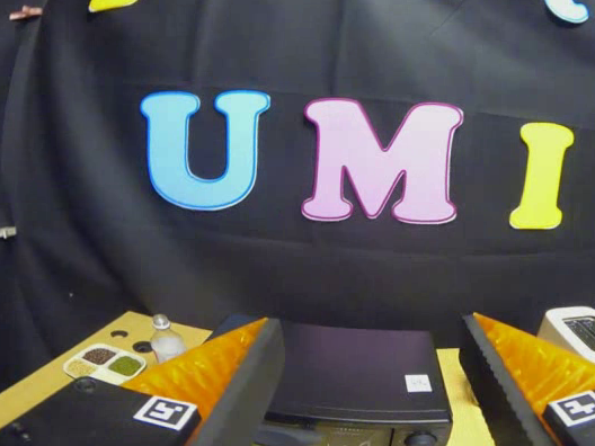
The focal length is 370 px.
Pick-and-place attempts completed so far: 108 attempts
Operator: How far is the divided tray seen at (103, 365) away from the dark toaster oven seen at (357, 406) in mm? Digits only.
Robot: 557
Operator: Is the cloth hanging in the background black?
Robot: Yes, the cloth in the background is black.
Operator: What's the depth of the dark toaster oven seen at (357, 406) in this frame in mm? Digits only.
Robot: 368
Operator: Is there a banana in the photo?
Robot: No, there isn't.
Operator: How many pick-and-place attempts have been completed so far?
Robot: So far, 108 attempts have been completed.
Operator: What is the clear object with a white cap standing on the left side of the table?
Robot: A bottle.
Operator: At what distance from the camera does the spot seen at (589, 335) appear in mm? Digits only.
Robot: 455
